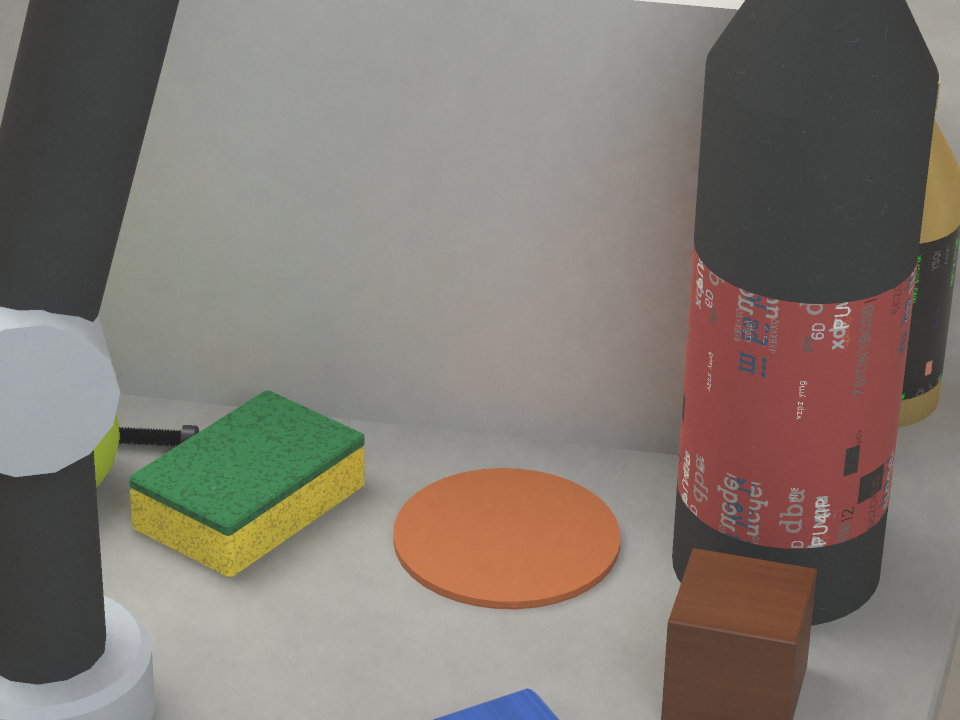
which one closer to camera, the coaster at 506,538 or the surface at 14,492?

The surface at 14,492

Depth estimate for the block at 737,639, please. Use millimeters.

Around 1051 millimetres

what is distance of the bolt at 156,436 to the camera
Use millimeters.

Around 1229 millimetres

Tell me the distance from the viewpoint to the sponge at 247,482. Use millimeters.

Around 1165 millimetres

